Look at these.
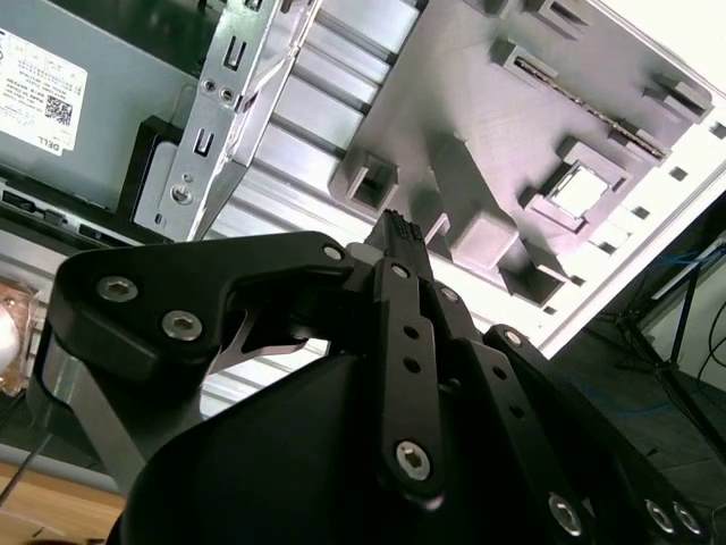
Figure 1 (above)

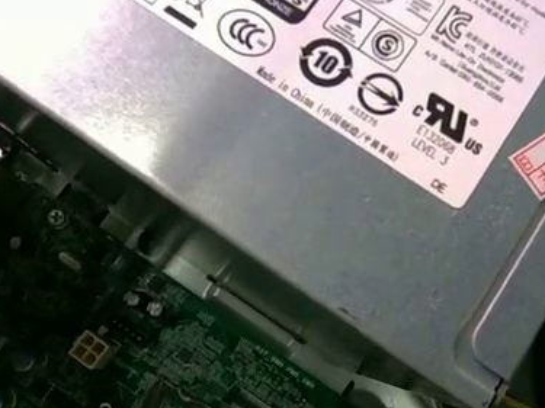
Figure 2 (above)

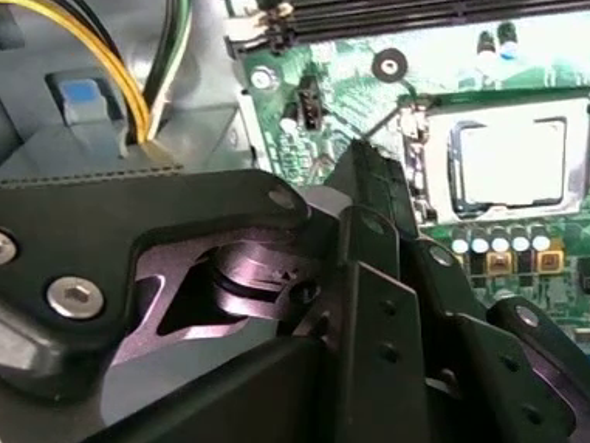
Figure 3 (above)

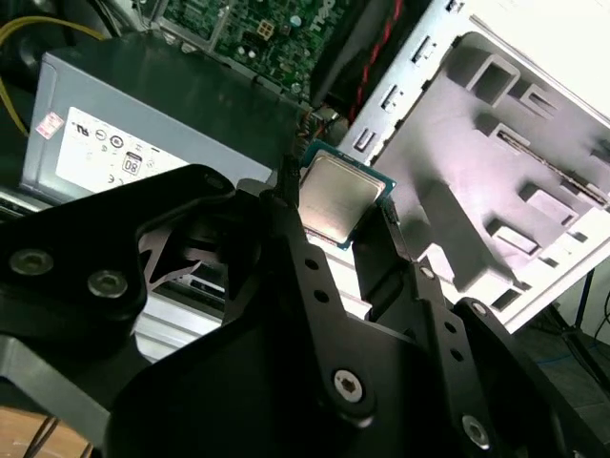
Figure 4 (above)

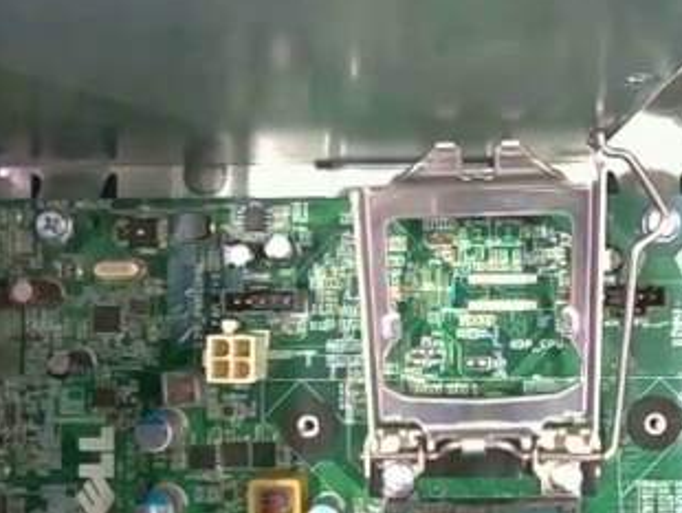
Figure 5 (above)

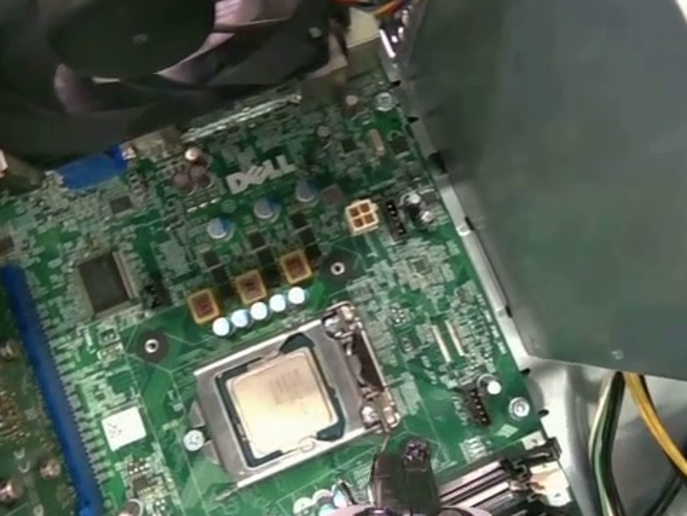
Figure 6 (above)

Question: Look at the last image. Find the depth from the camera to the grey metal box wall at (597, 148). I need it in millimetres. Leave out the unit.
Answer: 123

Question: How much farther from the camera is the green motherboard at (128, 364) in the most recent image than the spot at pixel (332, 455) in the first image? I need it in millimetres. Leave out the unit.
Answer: 147

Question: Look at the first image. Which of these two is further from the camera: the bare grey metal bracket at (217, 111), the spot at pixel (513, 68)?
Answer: spot at pixel (513, 68)

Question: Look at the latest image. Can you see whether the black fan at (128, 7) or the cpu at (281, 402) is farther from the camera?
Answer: cpu

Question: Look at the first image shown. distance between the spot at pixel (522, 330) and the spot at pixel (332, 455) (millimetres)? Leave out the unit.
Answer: 422

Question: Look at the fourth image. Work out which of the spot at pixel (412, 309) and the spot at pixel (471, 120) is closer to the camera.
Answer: spot at pixel (412, 309)

